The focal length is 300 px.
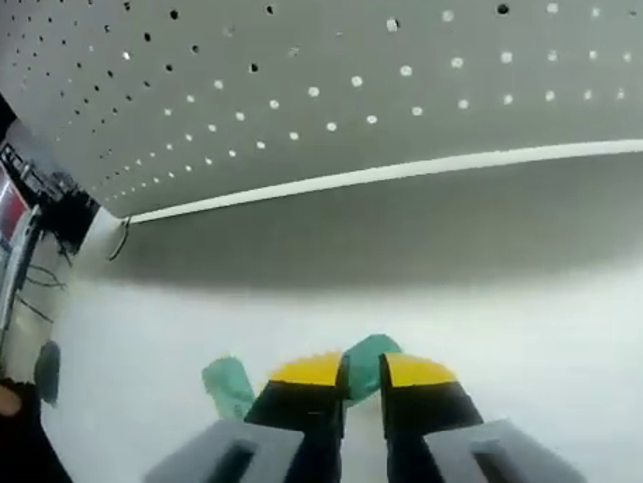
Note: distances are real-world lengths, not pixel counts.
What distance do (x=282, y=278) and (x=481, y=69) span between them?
0.167m

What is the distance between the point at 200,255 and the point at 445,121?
0.210 metres

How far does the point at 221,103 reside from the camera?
0.527 ft

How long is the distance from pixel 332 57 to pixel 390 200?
9.6cm

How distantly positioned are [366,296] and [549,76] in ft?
0.508

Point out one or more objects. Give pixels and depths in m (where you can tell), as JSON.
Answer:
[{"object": "white bench", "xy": [595, 318], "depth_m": 0.095}, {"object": "green hook", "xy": [369, 362]}, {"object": "upright perforated plate", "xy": [372, 24], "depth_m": 0.106}]

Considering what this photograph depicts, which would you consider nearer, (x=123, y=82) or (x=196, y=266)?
(x=123, y=82)

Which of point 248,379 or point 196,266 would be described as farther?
point 196,266

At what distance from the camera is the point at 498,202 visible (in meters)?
0.150

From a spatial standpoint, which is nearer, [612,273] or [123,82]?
[612,273]

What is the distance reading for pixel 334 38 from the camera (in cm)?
11.6

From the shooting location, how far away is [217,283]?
21.3cm

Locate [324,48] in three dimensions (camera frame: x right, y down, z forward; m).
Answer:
(-0.001, -0.091, 0.121)

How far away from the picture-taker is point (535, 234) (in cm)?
13.1

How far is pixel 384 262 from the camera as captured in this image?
16.5 centimetres

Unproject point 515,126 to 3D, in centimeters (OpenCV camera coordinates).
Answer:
(10.9, -6.4, 13.4)

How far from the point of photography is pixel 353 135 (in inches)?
6.62

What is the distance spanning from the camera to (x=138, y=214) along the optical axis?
318mm
